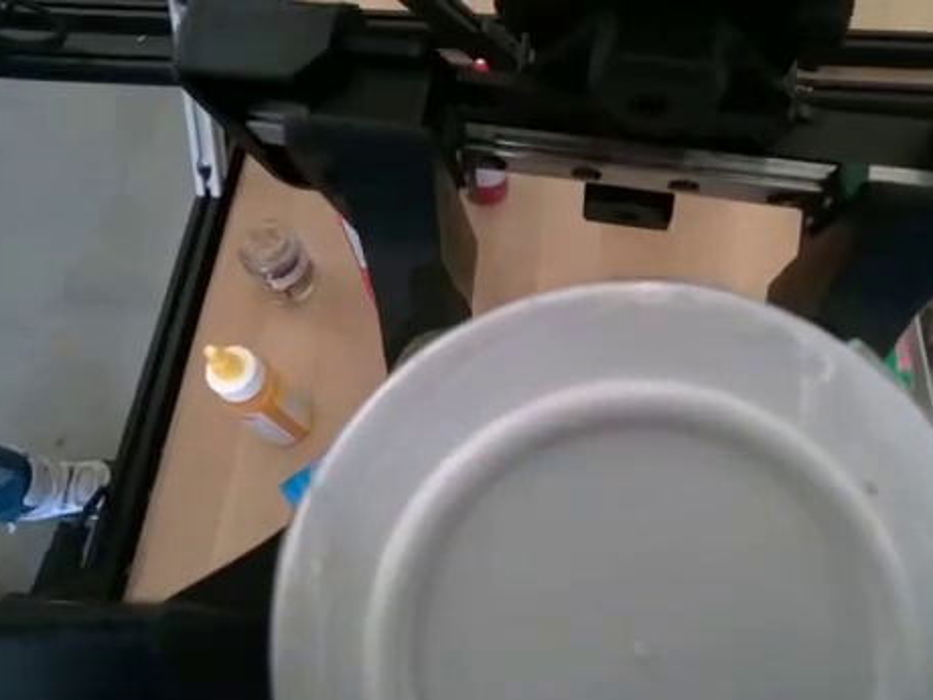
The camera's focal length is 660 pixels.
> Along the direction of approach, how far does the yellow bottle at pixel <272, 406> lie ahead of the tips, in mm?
243 millimeters
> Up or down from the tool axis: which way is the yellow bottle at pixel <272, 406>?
down
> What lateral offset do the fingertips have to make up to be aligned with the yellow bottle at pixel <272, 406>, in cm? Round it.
14 centimeters to the left
